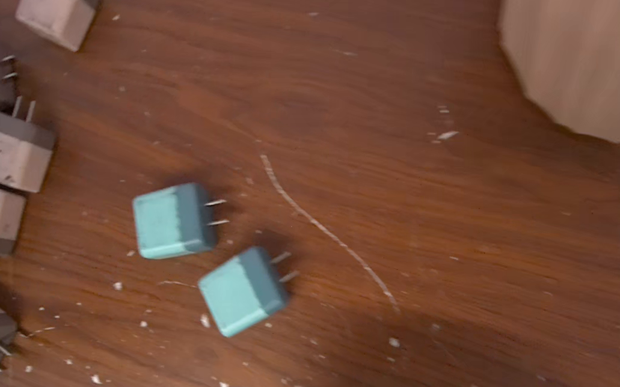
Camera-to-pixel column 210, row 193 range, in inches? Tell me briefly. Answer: About 11.3 inches from the camera.
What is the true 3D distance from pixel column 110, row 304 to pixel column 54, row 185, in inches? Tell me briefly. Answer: About 3.8 inches.
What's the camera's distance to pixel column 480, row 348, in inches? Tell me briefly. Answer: 9.9 inches from the camera.
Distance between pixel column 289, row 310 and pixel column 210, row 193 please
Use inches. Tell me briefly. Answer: About 3.7 inches apart.
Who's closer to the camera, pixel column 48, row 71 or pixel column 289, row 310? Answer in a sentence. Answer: The closer one is pixel column 289, row 310.
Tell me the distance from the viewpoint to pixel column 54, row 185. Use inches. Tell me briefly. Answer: Looks like 11.8 inches.
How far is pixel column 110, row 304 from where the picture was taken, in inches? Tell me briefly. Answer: 11.0 inches or so.
